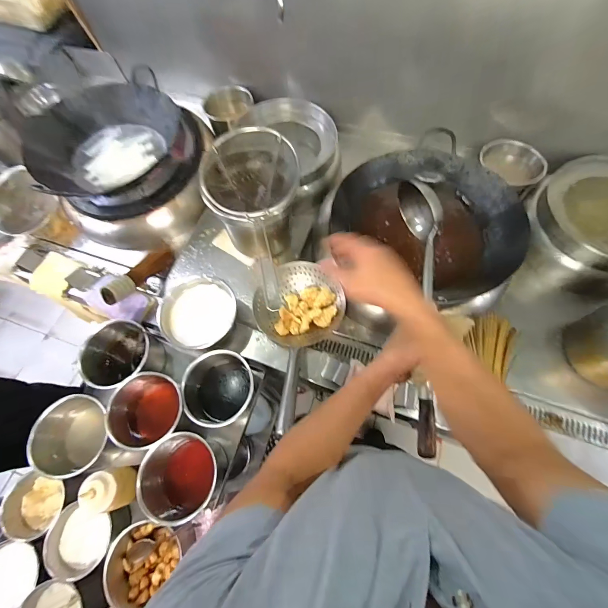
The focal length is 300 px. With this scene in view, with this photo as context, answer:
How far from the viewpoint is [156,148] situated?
0.926 m

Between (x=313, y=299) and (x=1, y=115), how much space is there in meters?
1.152

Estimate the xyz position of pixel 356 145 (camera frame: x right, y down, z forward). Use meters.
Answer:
(0.184, -0.552, 1.044)

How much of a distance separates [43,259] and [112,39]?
2.853 feet

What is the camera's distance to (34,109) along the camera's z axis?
3.447ft

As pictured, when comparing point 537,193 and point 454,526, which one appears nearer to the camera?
point 454,526

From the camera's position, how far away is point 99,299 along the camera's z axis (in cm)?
79.1

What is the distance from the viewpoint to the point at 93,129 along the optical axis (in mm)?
943

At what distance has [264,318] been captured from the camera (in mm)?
780

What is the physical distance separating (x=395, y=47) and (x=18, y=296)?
203.7 cm

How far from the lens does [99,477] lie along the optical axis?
0.524 metres

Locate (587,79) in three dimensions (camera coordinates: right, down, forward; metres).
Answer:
(0.759, -0.602, 0.802)

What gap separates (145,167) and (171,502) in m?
0.890

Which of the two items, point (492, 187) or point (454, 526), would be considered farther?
point (492, 187)

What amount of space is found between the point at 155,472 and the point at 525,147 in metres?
1.227

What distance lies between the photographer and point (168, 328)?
72.1 centimetres

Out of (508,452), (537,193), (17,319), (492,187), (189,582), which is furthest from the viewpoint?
(17,319)

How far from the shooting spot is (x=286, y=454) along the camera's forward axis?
1.294ft

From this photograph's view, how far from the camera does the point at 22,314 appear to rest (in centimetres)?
160.2

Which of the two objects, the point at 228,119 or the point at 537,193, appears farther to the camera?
the point at 228,119

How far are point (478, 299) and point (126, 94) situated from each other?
45.52 inches

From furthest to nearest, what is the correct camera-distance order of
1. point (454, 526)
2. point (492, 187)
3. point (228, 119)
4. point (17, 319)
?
point (17, 319)
point (228, 119)
point (492, 187)
point (454, 526)

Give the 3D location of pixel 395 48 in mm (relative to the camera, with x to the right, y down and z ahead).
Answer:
(248, -691, 809)
